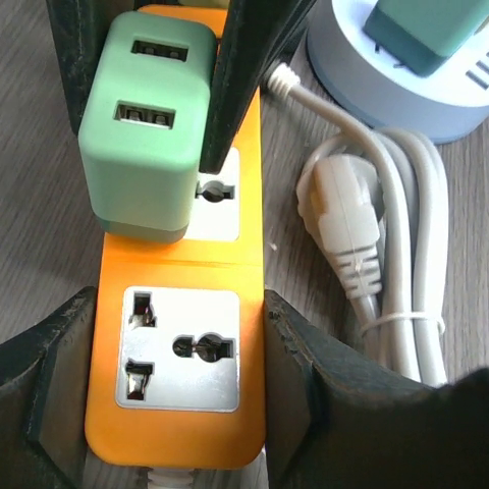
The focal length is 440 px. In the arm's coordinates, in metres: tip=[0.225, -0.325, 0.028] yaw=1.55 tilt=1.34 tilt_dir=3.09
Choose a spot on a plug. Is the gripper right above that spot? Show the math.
Plug: pixel (146, 109)
Going straight down, the gripper lands at: (175, 300)
Gap right in the image ≈ -0.015 m
Gap up in the image ≈ 0.018 m
Image right, in the arm's axes = (cos(yaw), sin(yaw)) = (cos(1.55), sin(1.55)) = (0.021, 1.000)
Image up, in the arm's axes = (-sin(yaw), cos(yaw)) = (-1.000, 0.021)
Move = gap right * image right + gap up * image up = -0.015 * (0.021, 1.000) + 0.018 * (-1.000, 0.021) = (-0.018, -0.015) m
Target = tip + move = (0.225, -0.325) + (-0.018, -0.015) = (0.207, -0.340) m
Length of the move = sqrt((-0.018)^2 + (-0.015)^2) = 0.023 m
Lined up (within 0.02 m)? 0.023 >= 0.02, so no
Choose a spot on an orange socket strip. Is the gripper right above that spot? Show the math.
Orange socket strip: pixel (191, 438)
Going straight down, the gripper lands at: (175, 300)
Gap right in the image ≈ 0.002 m
Gap up in the image ≈ -0.044 m
Image right, in the arm's axes = (cos(yaw), sin(yaw)) = (cos(1.55), sin(1.55)) = (0.021, 1.000)
Image up, in the arm's axes = (-sin(yaw), cos(yaw)) = (-1.000, 0.021)
Move = gap right * image right + gap up * image up = 0.002 * (0.021, 1.000) + (-0.044) * (-1.000, 0.021) = (0.044, 0.001) m
Target = tip + move = (0.225, -0.325) + (0.044, 0.001) = (0.269, -0.324) m
Length of the move = sqrt(0.044^2 + 0.001^2) = 0.044 m
Lined up (within 0.02 m)? 0.044 >= 0.02, so no
